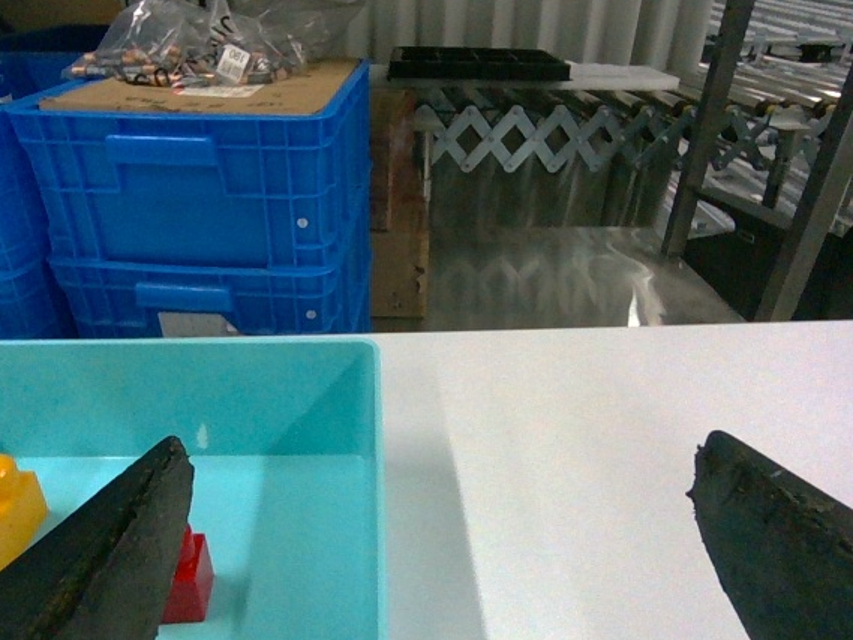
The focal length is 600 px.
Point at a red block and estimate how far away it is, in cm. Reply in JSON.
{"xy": [192, 577], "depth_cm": 32.4}
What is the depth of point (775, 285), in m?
1.034
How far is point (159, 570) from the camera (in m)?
0.088
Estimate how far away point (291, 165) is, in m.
0.583
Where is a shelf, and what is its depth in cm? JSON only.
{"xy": [706, 110], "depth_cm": 123.4}
